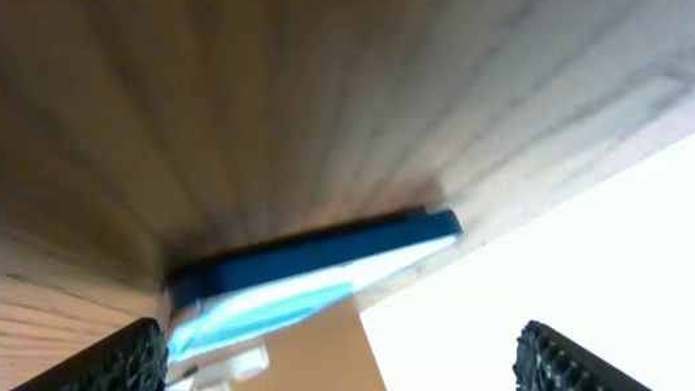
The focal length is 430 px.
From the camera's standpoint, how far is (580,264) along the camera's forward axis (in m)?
0.264

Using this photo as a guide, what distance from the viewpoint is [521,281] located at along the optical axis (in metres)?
0.330

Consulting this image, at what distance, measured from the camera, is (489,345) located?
41.3cm

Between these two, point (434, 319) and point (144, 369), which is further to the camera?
point (434, 319)

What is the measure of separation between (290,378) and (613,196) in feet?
2.832

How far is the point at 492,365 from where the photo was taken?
0.420m

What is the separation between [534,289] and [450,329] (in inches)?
7.74

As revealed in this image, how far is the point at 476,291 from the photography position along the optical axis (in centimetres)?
40.6

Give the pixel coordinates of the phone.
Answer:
(315,272)

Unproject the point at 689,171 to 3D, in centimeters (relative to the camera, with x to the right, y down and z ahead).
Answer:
(14.8, -1.1, 18.3)

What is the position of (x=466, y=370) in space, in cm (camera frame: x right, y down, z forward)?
(13.5, 20.0, 49.0)

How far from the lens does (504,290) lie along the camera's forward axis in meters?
0.358

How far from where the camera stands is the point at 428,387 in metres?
0.642

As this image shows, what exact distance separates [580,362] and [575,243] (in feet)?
0.710

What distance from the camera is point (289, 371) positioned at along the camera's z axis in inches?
37.26

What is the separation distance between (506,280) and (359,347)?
703 mm
